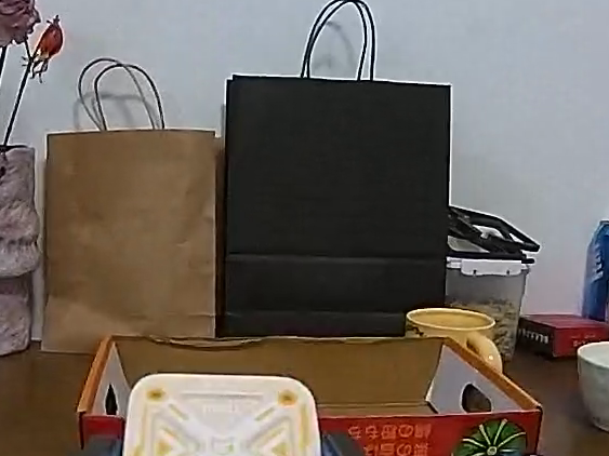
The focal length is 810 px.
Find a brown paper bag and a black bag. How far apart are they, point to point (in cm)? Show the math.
Brown paper bag: at (128, 203), depth ≈ 94.5 cm
Black bag: at (338, 170), depth ≈ 89.6 cm
Difference in the image plane ≈ 24.2 cm
Depth difference = 94.5 - 89.6 = 4.9 cm
Distance = √(difference in the image plane² + depth difference²) = √(24.2² + 4.9²) = 24.7 cm
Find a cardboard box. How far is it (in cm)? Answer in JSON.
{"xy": [380, 393], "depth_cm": 77.1}
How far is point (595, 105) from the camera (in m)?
1.004
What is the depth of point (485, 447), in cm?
54.6
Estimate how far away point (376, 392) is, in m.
0.771
